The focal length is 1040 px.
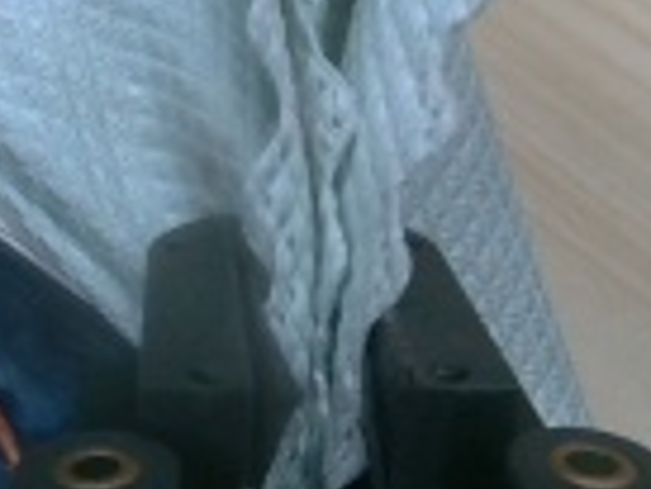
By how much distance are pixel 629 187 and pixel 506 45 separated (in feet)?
0.13

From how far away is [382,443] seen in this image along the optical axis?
0.08m

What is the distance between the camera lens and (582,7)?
22.0 cm

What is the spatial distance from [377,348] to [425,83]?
0.089 feet

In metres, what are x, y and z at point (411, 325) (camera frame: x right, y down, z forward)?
(0.007, 0.006, 0.085)

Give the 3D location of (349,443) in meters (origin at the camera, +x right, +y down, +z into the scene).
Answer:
(0.002, 0.016, 0.086)

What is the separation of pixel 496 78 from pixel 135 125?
118 mm

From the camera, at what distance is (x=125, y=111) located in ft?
0.35

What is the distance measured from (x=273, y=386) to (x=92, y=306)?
0.082 ft

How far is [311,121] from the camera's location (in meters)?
0.10

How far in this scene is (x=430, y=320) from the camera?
3.36 inches

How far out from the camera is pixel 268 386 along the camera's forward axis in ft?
0.29

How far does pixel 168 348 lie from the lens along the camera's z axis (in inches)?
3.10

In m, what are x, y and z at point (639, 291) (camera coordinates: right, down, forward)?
(0.054, 0.008, 0.190)

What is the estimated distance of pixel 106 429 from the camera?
7.8cm

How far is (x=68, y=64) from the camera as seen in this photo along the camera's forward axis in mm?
107
